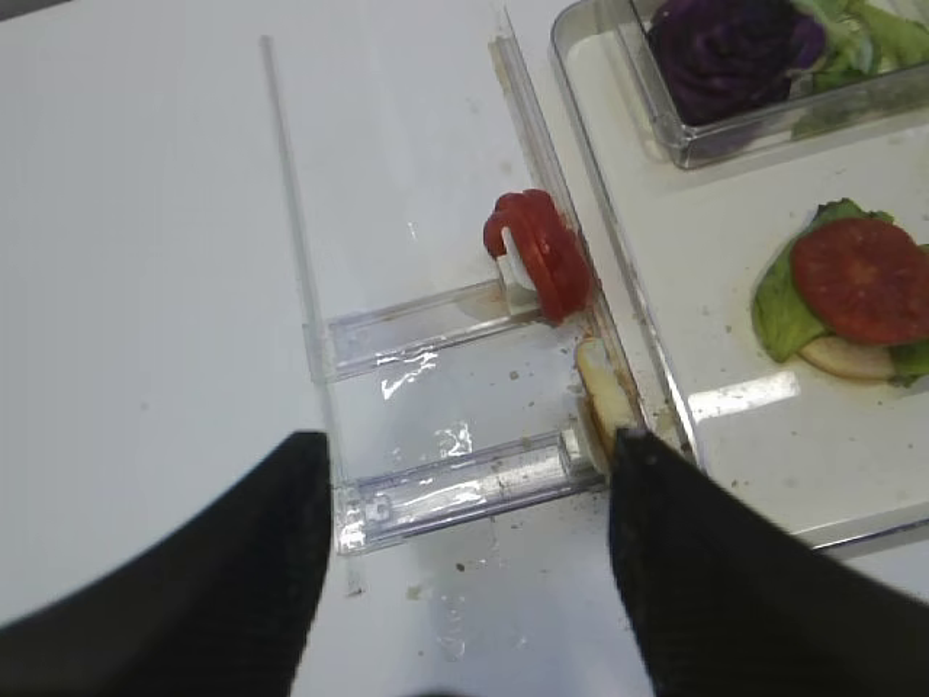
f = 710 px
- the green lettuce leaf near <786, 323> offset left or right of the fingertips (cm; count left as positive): -17.7
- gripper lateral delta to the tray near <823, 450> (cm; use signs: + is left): -19.2
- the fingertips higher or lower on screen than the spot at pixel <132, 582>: higher
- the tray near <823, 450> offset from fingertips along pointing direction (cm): 22.4
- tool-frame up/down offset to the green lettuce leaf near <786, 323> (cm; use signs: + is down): 7.8
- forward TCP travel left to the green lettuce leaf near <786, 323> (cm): 26.0
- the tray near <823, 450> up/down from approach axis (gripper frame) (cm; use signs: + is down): 13.7
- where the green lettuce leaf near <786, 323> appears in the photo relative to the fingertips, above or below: above
